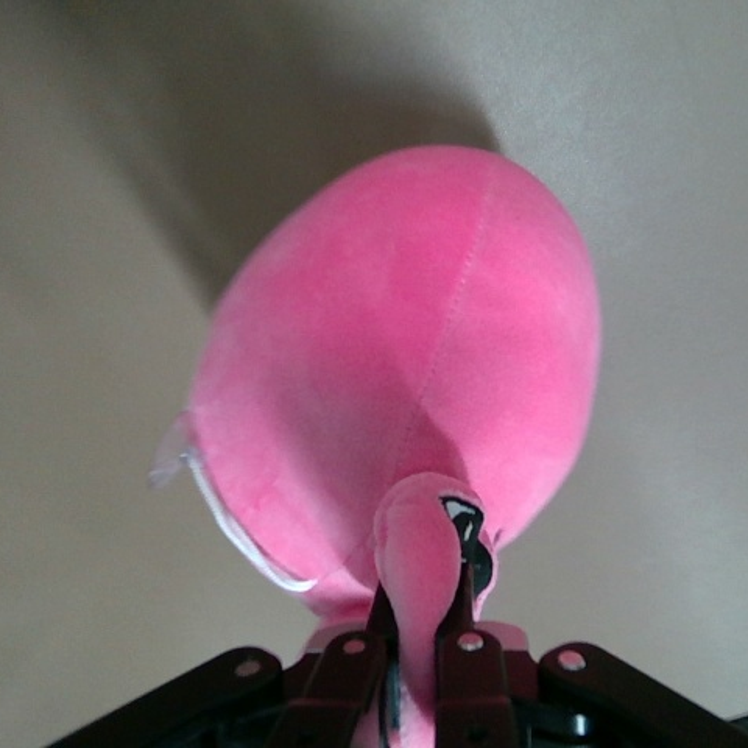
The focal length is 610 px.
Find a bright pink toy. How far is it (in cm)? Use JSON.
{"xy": [398, 362], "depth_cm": 17.8}
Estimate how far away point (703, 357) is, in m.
0.385
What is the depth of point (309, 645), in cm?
14.2
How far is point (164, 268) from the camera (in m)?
0.323
